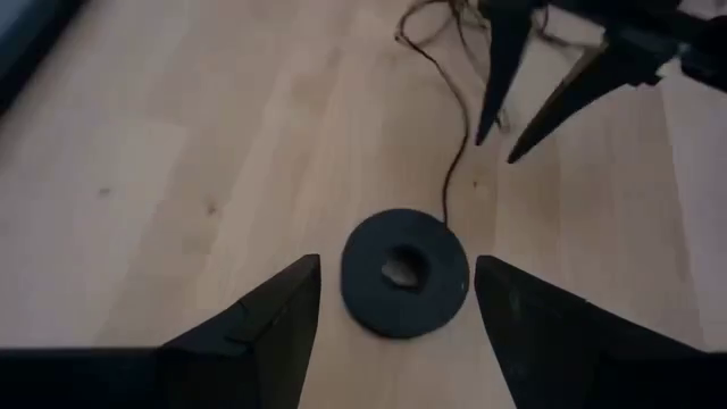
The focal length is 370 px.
Q1. how far ahead along the gripper direction is the puck at pixel <406, 273>
Use inches. Use a full sentence.
A1. Measured along the approach axis, the fingertips are short of the puck at pixel <406, 273> by 3.3 in.

Q2. on the wrist cam picture how far up or down is the puck at pixel <406, 273> from where the fingers aim
Use inches. Use a full sentence.
A2. The gripper's vertical error to the puck at pixel <406, 273>, expressed in its own frame, is 1.9 in down.

